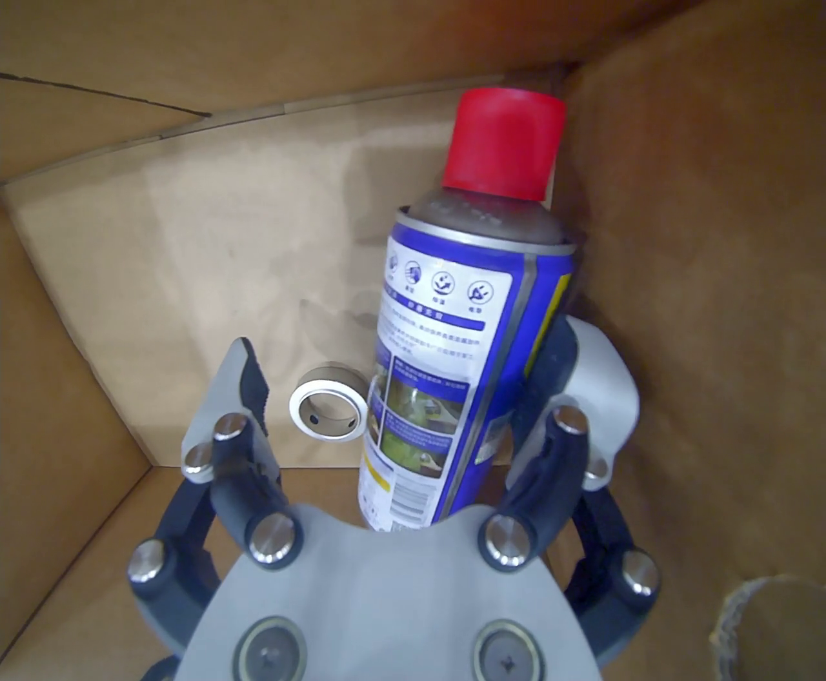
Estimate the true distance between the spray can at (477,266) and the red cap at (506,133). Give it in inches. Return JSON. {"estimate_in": 1.6}
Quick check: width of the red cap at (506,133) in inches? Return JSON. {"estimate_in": 1.3}
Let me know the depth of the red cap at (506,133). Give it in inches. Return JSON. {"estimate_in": 3.4}
